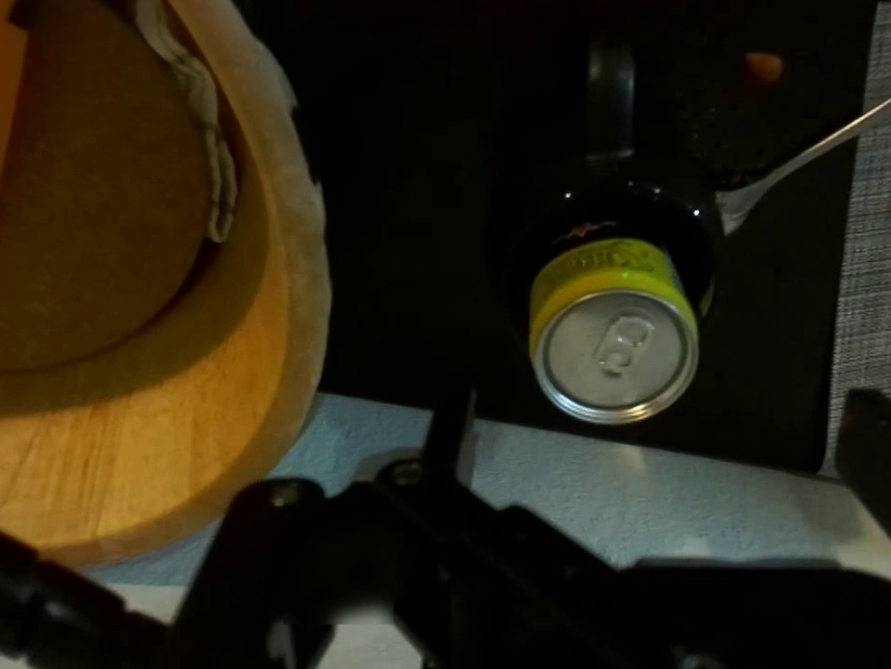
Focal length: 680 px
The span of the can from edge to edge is 2 in.
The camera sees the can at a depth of 9 in.
